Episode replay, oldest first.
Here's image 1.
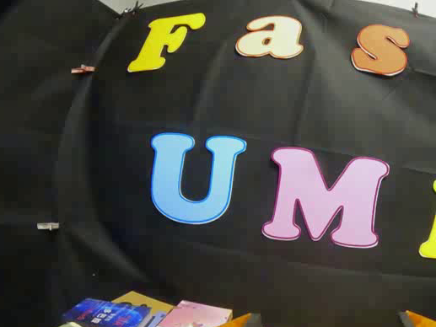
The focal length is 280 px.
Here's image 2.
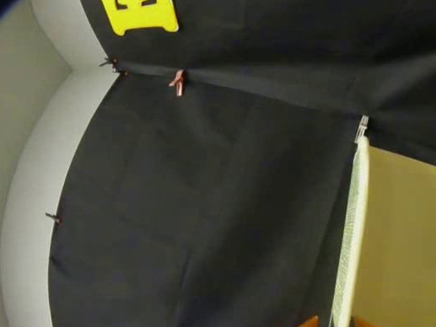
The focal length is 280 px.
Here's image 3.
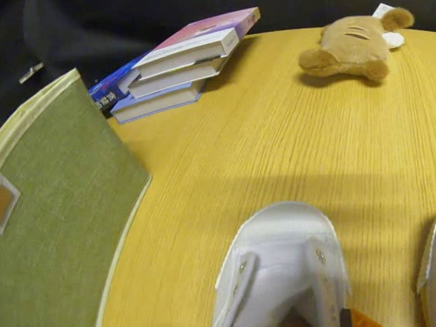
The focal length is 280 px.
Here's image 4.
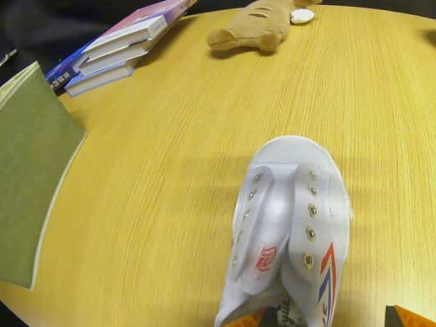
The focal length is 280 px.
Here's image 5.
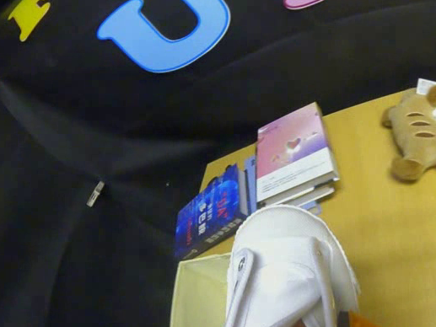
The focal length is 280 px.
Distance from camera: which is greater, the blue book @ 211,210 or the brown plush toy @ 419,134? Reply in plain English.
The blue book is the more distant one.
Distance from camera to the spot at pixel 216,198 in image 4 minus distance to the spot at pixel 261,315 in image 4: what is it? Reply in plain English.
It's 14 cm farther away.
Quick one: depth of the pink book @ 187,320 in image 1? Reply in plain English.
Estimated at 61 cm.
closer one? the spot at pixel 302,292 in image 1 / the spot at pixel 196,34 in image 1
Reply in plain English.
The spot at pixel 302,292 in image 1 is closest.
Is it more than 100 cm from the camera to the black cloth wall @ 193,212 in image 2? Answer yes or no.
No
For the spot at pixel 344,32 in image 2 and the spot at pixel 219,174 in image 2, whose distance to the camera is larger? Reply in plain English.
It's the spot at pixel 219,174 in image 2.
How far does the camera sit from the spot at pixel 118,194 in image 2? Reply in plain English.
It's roughly 94 cm from the lens.
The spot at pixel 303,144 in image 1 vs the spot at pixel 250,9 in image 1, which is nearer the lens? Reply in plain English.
The closer one is the spot at pixel 303,144 in image 1.
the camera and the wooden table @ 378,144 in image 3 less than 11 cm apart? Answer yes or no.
No
